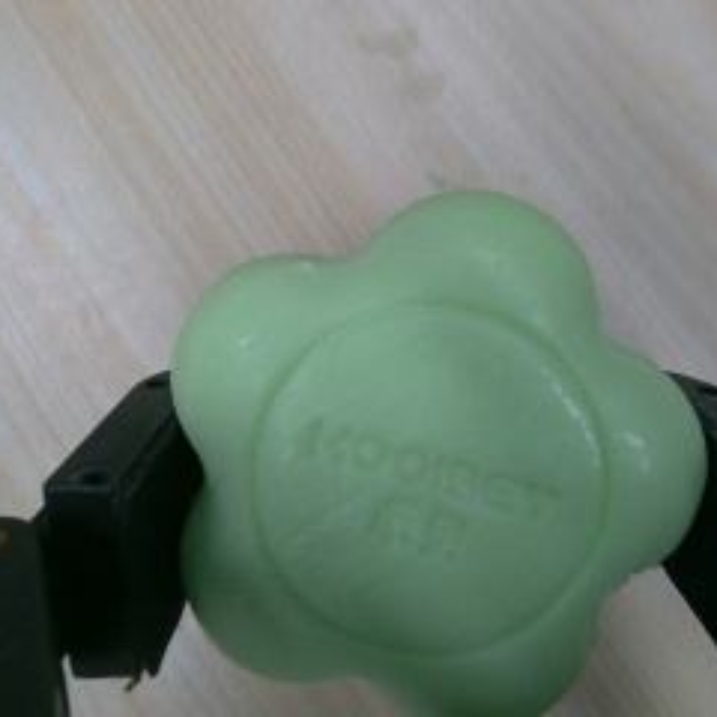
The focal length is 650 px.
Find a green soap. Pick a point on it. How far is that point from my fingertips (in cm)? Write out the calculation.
Where the fingertips would meet: at (408, 395), depth ≈ 11.2 cm
Green soap: at (452, 452), depth ≈ 6.9 cm
Ahead = object depth − fingertip depth = 6.9 − 11.2 = -4.3 cm
Right of the fingertips ≈ 0.1 cm
Down from the fingertips ≈ 0.3 cm
Total distance = √(ahead² + right² + down²) = √((-4.3)² + 0.1² + 0.3²) = 4.3 cm
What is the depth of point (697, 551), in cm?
8.2
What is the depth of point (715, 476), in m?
0.078
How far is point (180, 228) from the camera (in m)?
0.133
